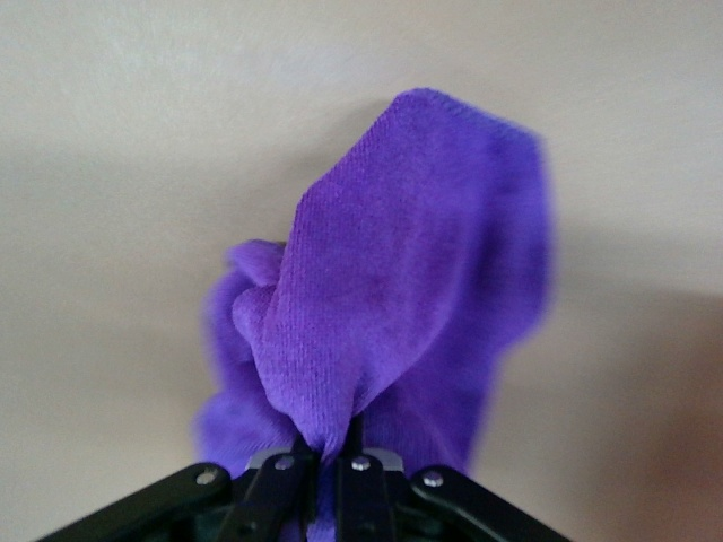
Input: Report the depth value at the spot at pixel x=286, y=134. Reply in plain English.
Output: About 17.6 cm from the camera.
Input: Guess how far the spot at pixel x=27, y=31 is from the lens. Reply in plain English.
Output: Maybe 17.0 cm.
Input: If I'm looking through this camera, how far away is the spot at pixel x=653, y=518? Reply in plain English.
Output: Approximately 21.7 cm.
